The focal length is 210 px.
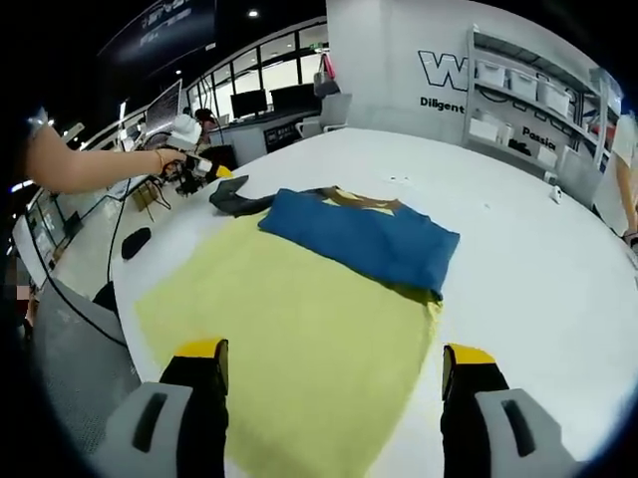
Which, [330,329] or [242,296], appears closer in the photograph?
[330,329]

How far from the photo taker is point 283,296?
233 millimetres

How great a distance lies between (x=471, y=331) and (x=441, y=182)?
1.263ft

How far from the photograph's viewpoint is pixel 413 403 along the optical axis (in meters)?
0.136

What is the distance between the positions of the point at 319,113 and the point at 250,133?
942 mm

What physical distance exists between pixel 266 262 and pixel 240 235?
0.291 feet

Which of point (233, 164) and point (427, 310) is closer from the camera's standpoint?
point (427, 310)

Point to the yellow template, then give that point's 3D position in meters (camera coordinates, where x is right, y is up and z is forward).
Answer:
(289, 339), at (-0.042, -0.089, 0.193)

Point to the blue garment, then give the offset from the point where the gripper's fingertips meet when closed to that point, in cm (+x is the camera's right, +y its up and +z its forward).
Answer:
(359, 239), offset (2.7, 6.9, 16.3)

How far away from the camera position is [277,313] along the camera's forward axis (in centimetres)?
21.6

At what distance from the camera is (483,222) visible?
0.320 metres

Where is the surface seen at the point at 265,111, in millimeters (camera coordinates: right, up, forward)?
(-962, 2015, 2454)

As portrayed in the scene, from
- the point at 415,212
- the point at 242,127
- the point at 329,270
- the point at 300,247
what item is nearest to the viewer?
the point at 329,270

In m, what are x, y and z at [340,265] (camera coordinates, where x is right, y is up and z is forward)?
(0.011, -0.020, 0.264)

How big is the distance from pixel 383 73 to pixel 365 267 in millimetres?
2640

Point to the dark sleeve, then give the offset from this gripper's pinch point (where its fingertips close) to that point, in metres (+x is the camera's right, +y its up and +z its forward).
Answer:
[239, 198], offset (-0.205, 0.163, 0.275)

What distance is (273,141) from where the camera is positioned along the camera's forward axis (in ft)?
6.470

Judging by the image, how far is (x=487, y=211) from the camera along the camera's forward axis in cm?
35.0

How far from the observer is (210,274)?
263mm

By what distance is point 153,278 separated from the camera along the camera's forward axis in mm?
263
